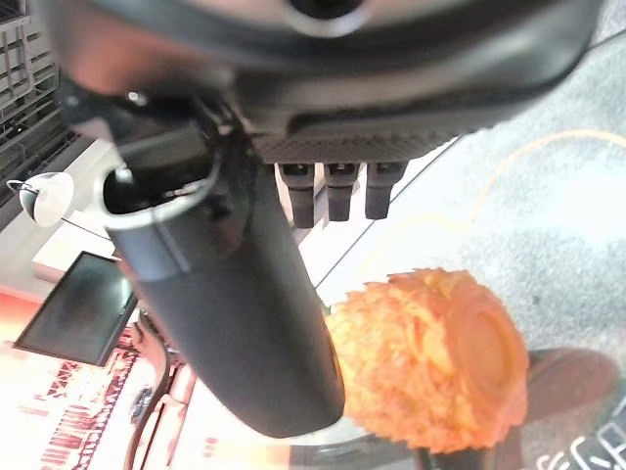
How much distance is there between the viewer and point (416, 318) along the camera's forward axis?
130mm

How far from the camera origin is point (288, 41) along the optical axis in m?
0.046

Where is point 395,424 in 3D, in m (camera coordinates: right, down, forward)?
(0.038, 0.080, 0.133)

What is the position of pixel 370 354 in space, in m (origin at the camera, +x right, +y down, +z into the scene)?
(0.025, 0.047, 0.127)

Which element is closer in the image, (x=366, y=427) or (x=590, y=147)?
(x=366, y=427)

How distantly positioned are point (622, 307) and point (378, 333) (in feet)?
0.444

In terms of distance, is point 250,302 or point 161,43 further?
point 250,302

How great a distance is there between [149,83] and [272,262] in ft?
0.130

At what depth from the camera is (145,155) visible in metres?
0.053

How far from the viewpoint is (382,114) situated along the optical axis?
0.178 ft

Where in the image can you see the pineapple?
(430,362)

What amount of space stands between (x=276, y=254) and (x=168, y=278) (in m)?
0.022

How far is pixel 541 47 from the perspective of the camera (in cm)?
4.7

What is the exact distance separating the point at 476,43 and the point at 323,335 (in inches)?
2.97

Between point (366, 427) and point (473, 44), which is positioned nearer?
point (473, 44)

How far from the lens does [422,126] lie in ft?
0.195

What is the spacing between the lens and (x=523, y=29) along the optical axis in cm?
4.6

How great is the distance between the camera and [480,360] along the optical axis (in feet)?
0.447
